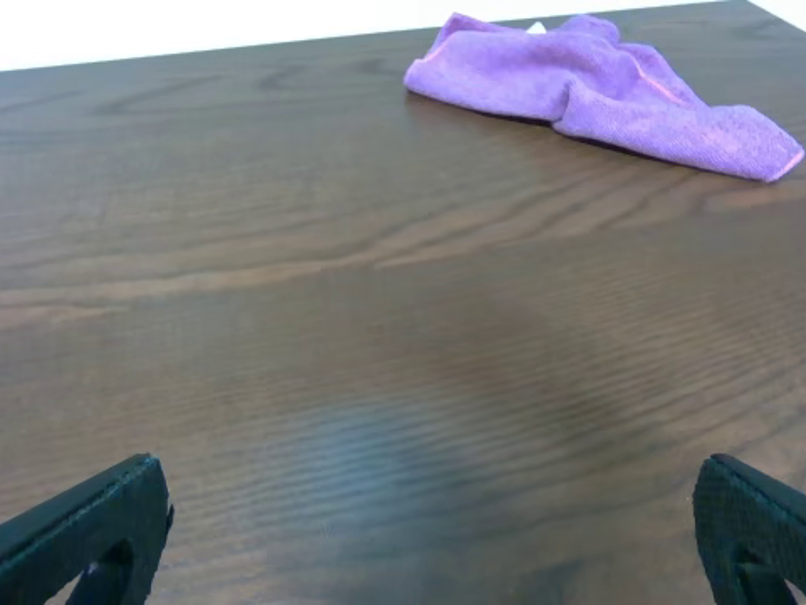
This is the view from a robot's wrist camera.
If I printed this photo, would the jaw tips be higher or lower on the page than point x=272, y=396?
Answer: lower
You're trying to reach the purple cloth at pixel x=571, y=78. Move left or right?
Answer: right
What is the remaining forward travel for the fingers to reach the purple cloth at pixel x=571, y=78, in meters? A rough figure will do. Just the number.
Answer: 0.38
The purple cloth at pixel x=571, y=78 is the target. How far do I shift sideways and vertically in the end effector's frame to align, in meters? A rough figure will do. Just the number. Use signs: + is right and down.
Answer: 0.11, -0.05
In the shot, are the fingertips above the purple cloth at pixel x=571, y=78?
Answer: no
